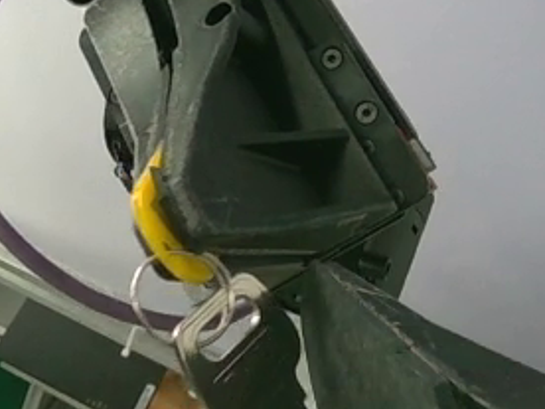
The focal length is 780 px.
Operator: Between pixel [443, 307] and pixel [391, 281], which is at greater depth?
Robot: pixel [443, 307]
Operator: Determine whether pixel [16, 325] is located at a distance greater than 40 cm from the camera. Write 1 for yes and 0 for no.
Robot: 1
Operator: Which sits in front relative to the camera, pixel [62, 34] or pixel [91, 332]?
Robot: pixel [62, 34]
